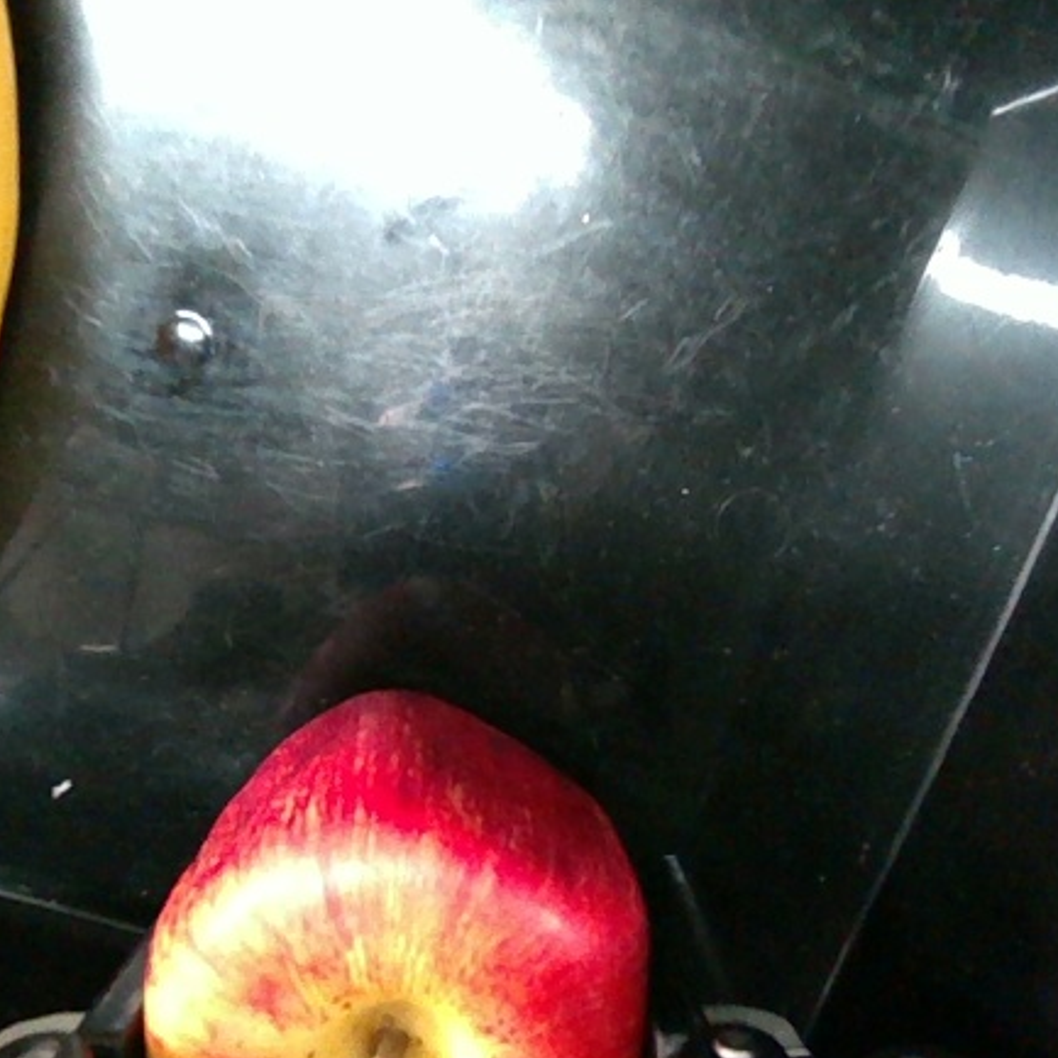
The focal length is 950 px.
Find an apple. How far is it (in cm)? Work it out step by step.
Location: (401, 949)
Edge pixels: (155, 929), (646, 929)
Span in the image = 646 - 155 = 491 px
Actual span ≈ 6.6 cm
Depth = focal length * actual span / span in the image = 950 * 6.6 / 491 = 12.8 cm
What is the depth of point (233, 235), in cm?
15.1
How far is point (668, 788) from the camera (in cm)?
17.8
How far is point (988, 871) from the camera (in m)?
0.157
